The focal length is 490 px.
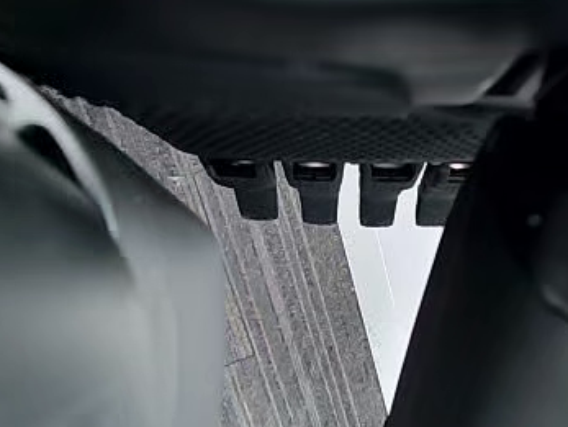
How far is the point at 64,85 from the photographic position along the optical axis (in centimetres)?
7.4

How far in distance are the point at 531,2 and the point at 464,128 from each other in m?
0.03

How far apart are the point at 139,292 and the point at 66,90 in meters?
0.03

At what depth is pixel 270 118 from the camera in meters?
0.08

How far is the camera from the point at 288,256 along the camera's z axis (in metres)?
0.57

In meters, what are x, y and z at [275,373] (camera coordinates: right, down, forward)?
(-0.011, 0.187, 0.555)

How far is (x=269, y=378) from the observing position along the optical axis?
0.55 metres

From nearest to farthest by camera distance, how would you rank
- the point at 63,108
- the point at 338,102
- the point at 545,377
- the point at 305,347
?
the point at 545,377 → the point at 338,102 → the point at 63,108 → the point at 305,347

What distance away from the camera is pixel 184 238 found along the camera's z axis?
10.9 centimetres

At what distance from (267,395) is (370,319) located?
0.505 ft

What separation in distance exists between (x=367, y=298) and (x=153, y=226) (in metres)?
0.50

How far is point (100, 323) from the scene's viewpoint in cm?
7.0

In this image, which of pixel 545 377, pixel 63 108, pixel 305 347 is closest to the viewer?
pixel 545 377

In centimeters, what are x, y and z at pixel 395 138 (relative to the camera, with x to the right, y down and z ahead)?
(1.8, -1.2, 8.1)

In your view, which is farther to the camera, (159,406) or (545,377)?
(159,406)

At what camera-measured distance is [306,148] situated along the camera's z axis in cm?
9.1

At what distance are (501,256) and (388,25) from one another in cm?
2.3

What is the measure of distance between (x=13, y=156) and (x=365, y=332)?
0.56 metres

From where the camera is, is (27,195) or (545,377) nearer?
(545,377)

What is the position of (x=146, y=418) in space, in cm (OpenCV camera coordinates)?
(-2.2, 3.2, 7.6)

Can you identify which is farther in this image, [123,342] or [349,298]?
[349,298]

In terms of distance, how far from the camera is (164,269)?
9.4 centimetres

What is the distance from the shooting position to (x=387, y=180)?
0.13m
